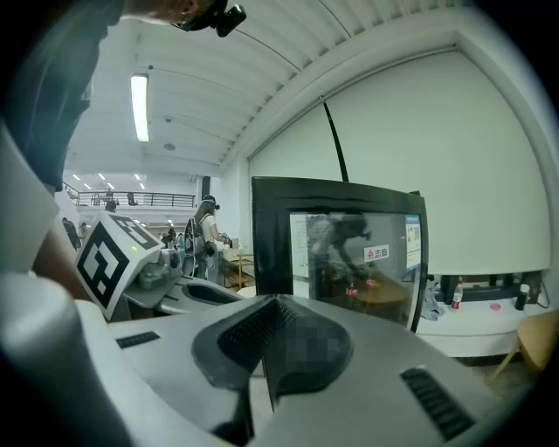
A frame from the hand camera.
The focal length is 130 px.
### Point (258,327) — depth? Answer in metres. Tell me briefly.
Roughly 0.08 m.

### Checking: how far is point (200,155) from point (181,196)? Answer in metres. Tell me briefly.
~3.78 m

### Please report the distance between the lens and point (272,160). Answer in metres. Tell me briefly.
Maybe 1.85 m.

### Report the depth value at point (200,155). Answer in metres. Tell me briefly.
2.43 m or so.

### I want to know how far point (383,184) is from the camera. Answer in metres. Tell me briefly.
Somewhere near 0.87 m.

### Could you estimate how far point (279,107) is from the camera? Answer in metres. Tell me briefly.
1.38 m from the camera.

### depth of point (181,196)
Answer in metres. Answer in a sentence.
Its depth is about 5.07 m.

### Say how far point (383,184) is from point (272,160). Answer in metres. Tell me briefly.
About 1.51 m.

